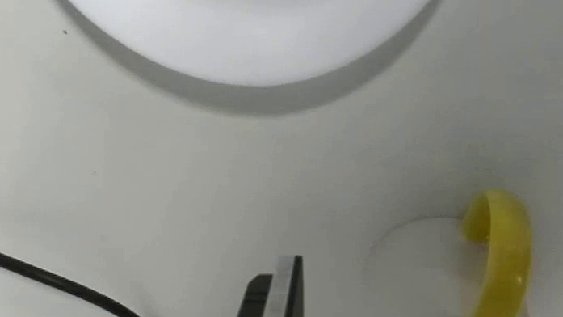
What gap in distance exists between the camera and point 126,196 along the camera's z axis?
0.997ft

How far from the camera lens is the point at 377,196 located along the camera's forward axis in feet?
0.873

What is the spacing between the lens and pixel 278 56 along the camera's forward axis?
0.235 metres

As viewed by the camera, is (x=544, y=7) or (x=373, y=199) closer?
(x=544, y=7)

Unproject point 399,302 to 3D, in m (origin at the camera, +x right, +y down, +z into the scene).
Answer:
(0.048, 0.059, 0.219)

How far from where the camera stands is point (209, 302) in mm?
325

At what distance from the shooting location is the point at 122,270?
329 mm

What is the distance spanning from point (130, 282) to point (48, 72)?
0.414 feet

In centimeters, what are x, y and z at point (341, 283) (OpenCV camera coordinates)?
(3.3, 6.8, 29.5)

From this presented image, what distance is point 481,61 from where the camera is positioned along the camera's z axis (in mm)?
226

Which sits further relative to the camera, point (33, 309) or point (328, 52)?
point (33, 309)

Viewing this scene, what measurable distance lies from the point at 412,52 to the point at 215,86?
91mm

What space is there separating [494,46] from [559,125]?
0.045 m

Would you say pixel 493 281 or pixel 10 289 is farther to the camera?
pixel 10 289

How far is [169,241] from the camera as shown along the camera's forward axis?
31.1 cm

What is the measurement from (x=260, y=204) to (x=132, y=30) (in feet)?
0.329

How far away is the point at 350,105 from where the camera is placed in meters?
0.249
